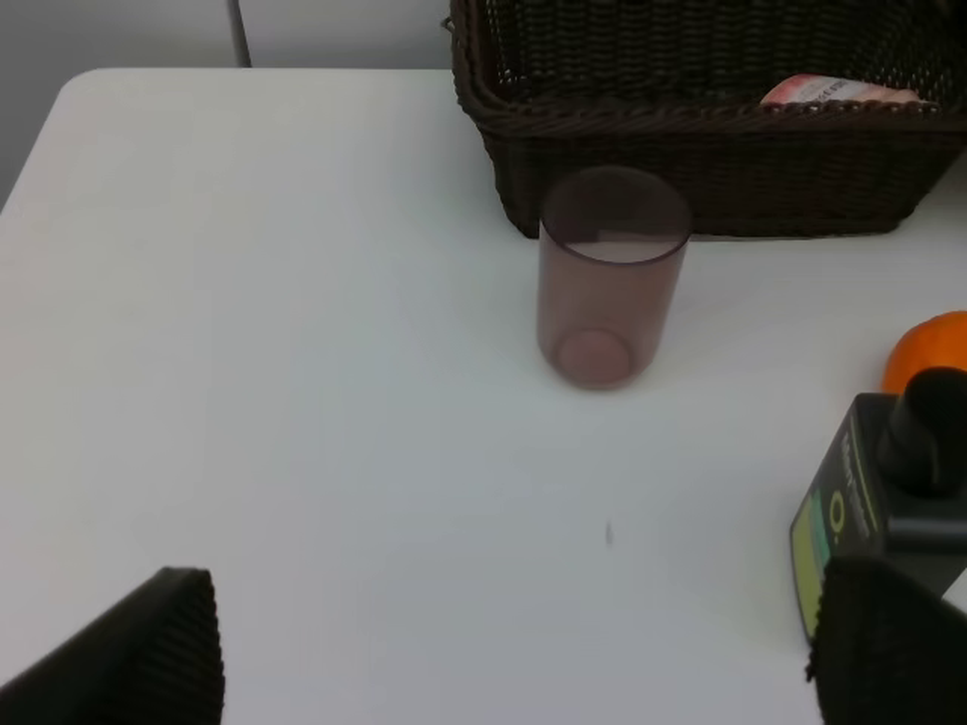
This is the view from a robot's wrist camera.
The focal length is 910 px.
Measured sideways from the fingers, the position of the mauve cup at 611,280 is 50mm right.
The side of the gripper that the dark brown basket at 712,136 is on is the right.
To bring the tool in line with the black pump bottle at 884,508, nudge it right.
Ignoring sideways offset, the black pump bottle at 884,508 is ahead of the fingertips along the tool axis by 161mm.
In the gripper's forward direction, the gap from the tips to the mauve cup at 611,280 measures 280mm.
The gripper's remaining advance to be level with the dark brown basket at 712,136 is 373mm.
